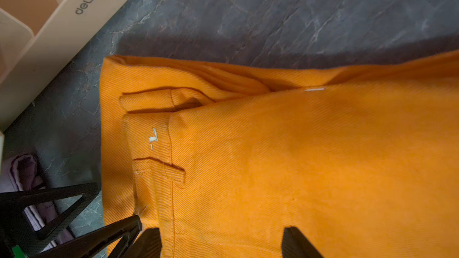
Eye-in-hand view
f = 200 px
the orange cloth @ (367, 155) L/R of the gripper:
right
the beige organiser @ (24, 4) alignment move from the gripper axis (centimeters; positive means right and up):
[-16.3, 9.8]
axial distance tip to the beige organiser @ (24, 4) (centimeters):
12.9
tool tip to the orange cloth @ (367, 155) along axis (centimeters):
4.7
